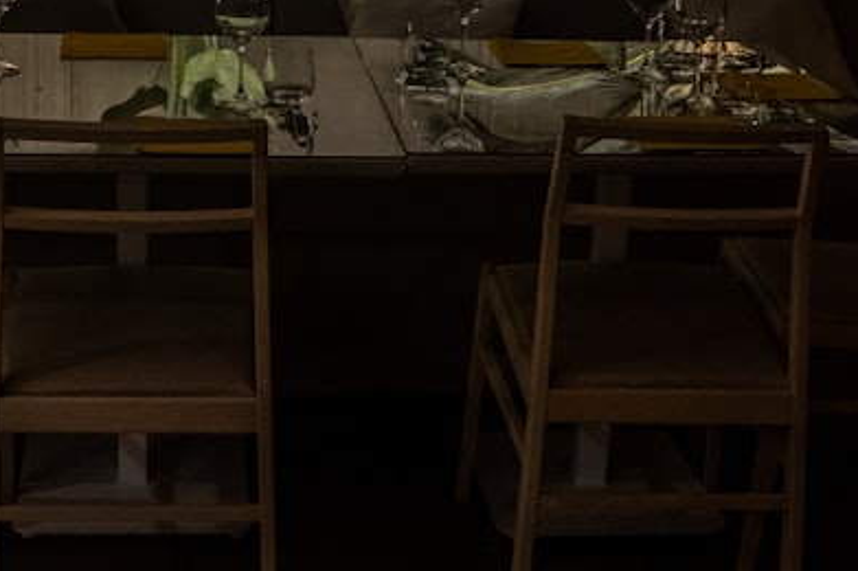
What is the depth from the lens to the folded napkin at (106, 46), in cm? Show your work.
Opposite edges: (60, 46), (166, 46)
Real size parallel to the image plane: about 20.8 cm
Apparent size = 166 - 60 = 106 px
Focal length: about 1970 px
Distance from the camera = focal length * real size / apparent size = 1970 * 20.8 / 106 = 386.6 cm
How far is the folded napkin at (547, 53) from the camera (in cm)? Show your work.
Opposite edges: (491, 53), (604, 53)
Real size parallel to the image plane: about 21.8 cm
Apparent size = 604 - 491 = 113 px
Distance from the camera = focal length * real size / apparent size = 1970 * 21.8 / 113 = 380.1 cm
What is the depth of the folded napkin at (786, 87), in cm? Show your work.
Opposite edges: (719, 88), (832, 89)
Real size parallel to the image plane: about 20.3 cm
Apparent size = sqrt((832 - 719)^2 + (89 - 88)^2) = 113 px
Distance from the camera = focal length * real size / apparent size = 1970 * 20.3 / 113 = 353.9 cm
